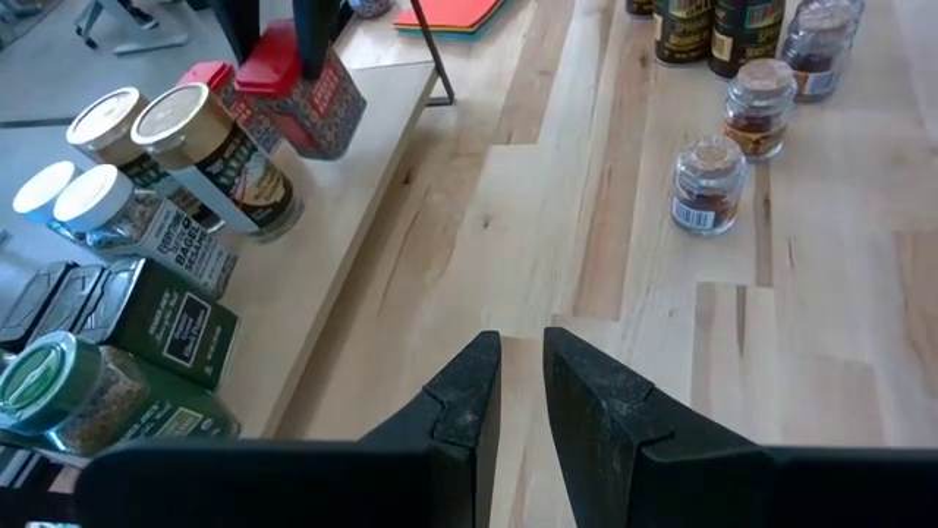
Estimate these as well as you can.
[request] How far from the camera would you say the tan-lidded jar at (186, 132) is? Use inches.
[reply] Depth: 11.5 inches.
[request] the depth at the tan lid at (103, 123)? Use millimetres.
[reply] Looks like 326 millimetres.
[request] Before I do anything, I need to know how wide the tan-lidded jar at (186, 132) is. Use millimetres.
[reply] 53 millimetres, roughly.
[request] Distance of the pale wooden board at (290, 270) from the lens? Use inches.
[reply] It's 13.9 inches away.
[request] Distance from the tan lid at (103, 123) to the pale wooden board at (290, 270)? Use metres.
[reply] Roughly 0.160 metres in a straight line.
